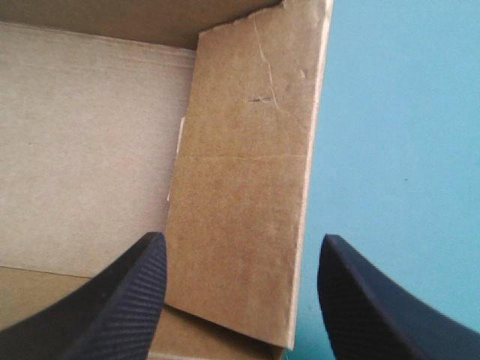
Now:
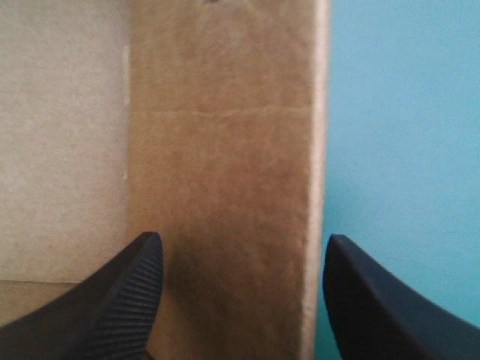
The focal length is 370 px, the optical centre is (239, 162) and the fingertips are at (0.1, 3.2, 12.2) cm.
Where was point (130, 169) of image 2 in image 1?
[175, 193]
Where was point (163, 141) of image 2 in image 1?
[207, 174]
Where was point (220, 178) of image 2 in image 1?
[250, 191]
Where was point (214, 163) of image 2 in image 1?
[247, 183]
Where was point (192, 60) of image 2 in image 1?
[236, 129]
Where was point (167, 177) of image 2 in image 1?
[208, 195]
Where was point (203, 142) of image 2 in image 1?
[239, 173]
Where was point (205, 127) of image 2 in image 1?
[241, 165]
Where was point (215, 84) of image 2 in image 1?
[251, 142]
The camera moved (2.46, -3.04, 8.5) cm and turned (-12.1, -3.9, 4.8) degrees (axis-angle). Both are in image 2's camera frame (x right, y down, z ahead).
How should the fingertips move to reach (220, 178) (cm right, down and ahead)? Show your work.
Same point in image 1: (250, 191)
Lens distortion: small
With the camera's turn undone = (250, 191) rotated by (12.1, 3.9, -4.8) degrees = (275, 110)
Disparity in y = 110 - 178 = -68 px
Pixels from centre = 110 - 162 = -52 px
Depth = (focal length * move down - pixels from centre * move ahead) / disparity = (370 * (-3.04) - (-52) * 8.5) / (-68) = (-1124.8 - (-442)) / (-68) = -682.8 / (-68) = 10.0 cm
Right of the camera = (x - centre x) * depth / focal length = (220 - 239) * 10.0 / 370 = -0.5 cm
Down from the camera = (y - centre y) * depth / focal length = (178 - 162) * 10.0 / 370 = 0.4 cm
From the fingertips = (right, down, depth) - fingertips = (-0.5, 0.4, 10.0) - (0.1, 3.2, 12.2) = (-0.6, -2.8, -2.2) cm
Between the fingers? no
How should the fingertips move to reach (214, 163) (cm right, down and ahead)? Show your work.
Same point in image 1: (247, 183)
Lens distortion: small
With the camera's turn undone = (247, 183) rotated by (12.1, 3.9, -4.8) degrees = (271, 103)
Disparity in y = 103 - 163 = -60 px
Pixels from centre = 103 - 162 = -59 px
Depth = (focal length * move down - pixels from centre * move ahead) / disparity = (370 * (-3.04) - (-59) * 8.5) / (-60) = (-1124.8 - (-501.5)) / (-60) = -623.3 / (-60) = 10.4 cm
Right of the camera = (x - centre x) * depth / focal length = (214 - 239) * 10.4 / 370 = -0.7 cm
Down from the camera = (y - centre y) * depth / focal length = (163 - 162) * 10.4 / 370 = 0.0 cm
From the fingertips = (right, down, depth) - fingertips = (-0.7, 0.0, 10.4) - (0.1, 3.2, 12.2) = (-0.8, -3.2, -1.8) cm
Between the fingers? no
